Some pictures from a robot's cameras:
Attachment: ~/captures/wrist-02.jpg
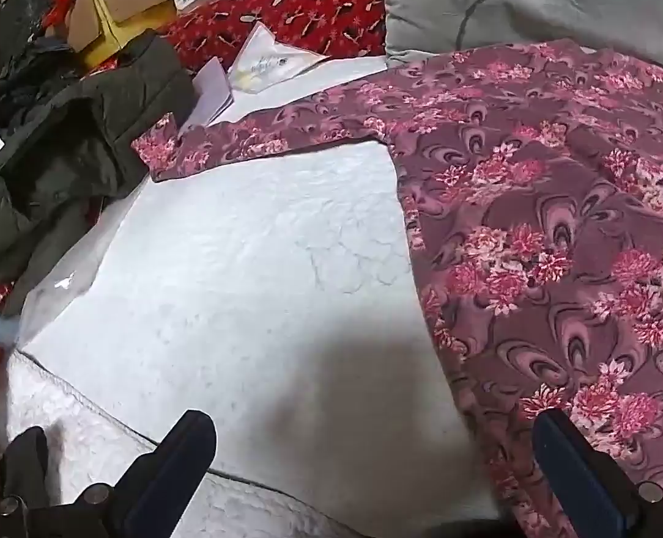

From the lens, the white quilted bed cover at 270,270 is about 262 mm away.
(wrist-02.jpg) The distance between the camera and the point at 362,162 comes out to 309 mm.
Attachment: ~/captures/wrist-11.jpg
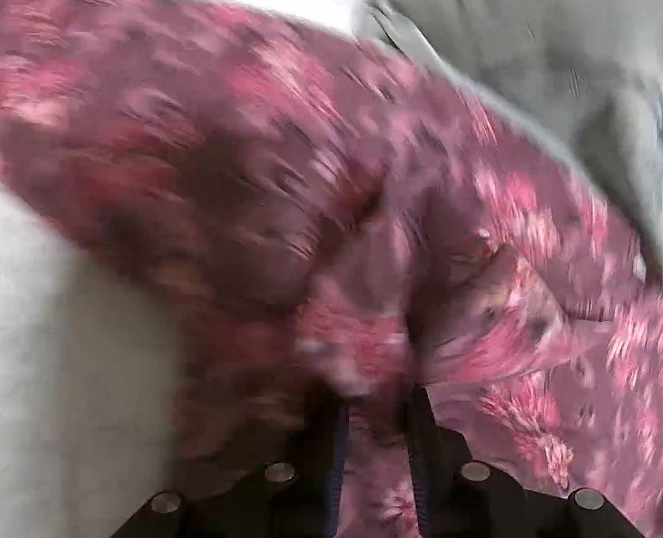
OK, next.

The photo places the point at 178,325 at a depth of 116 mm.
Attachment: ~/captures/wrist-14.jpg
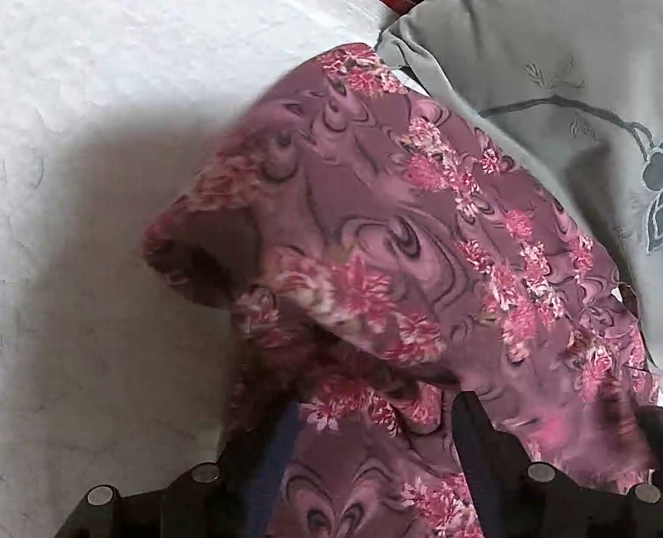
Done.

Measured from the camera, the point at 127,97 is 139 mm away.
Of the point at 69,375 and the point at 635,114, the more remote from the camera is the point at 635,114.
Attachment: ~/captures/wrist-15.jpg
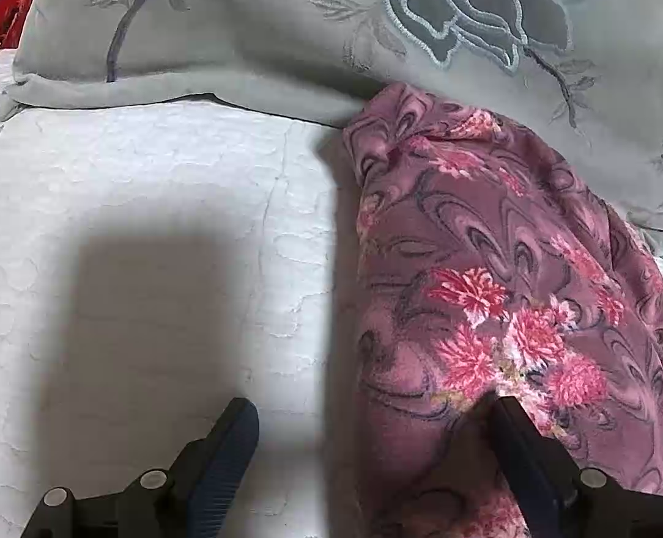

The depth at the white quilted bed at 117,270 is 139 mm.
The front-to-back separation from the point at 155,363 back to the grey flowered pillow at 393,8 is 44 mm.
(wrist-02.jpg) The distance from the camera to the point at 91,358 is 314 mm.
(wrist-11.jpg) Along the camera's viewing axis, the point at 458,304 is 121 mm out.
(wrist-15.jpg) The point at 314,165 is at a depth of 203 mm.
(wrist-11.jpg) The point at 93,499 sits 83 mm from the camera.
